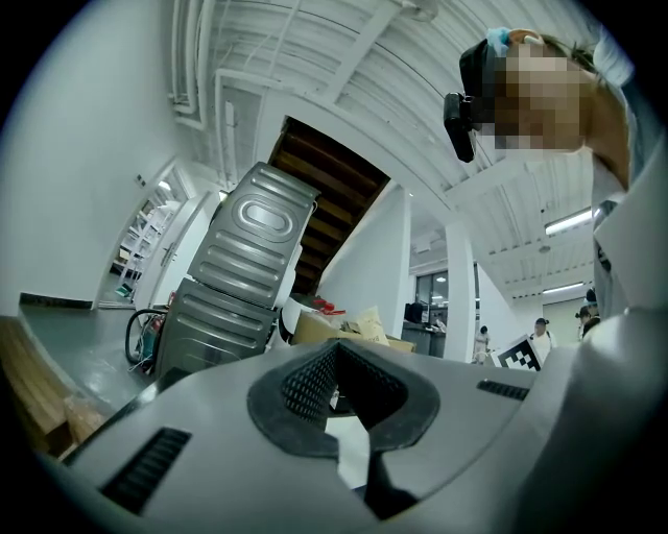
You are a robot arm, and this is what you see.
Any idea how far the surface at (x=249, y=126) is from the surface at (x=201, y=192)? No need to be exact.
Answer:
around 5ft
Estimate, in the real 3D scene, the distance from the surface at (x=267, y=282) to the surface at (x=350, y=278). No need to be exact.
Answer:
around 4ft
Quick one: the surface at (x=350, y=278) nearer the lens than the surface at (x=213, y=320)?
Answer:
no
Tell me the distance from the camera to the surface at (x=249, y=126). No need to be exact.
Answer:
around 4ft
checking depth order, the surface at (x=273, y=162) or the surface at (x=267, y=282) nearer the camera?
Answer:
the surface at (x=267, y=282)
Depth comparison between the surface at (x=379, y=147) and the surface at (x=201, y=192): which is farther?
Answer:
the surface at (x=201, y=192)
